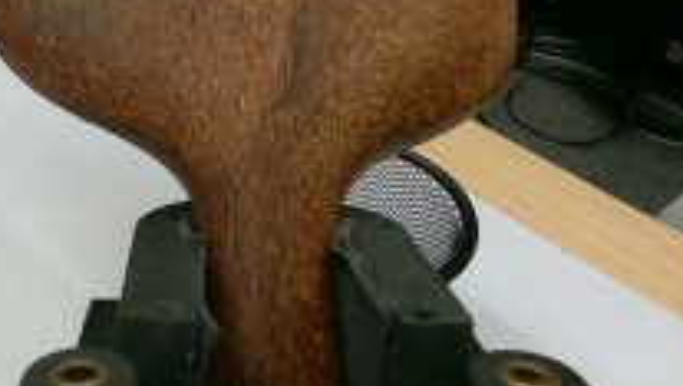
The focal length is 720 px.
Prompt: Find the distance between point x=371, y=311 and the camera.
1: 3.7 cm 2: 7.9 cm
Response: 2

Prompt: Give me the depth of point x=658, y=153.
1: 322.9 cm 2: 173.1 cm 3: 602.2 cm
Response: 2

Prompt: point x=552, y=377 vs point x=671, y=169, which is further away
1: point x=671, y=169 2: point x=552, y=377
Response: 1

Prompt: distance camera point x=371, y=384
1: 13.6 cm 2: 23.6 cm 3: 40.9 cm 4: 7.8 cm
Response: 4

